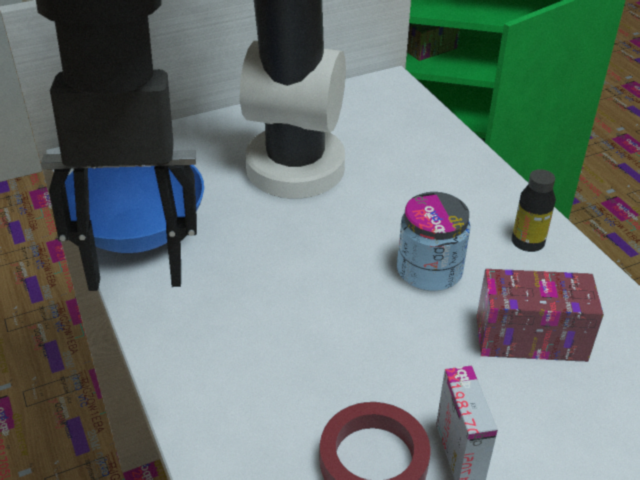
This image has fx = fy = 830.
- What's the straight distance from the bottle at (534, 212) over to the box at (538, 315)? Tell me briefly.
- Measured point to point, the bottle at (534, 212) and the box at (538, 315) are 18.2 cm apart.
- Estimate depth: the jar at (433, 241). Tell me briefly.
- The depth of the jar at (433, 241) is 95.2 cm.
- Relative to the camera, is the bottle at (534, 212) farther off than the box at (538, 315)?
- yes
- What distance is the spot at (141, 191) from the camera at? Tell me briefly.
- The distance from the camera to the spot at (141, 191) is 112.6 cm.
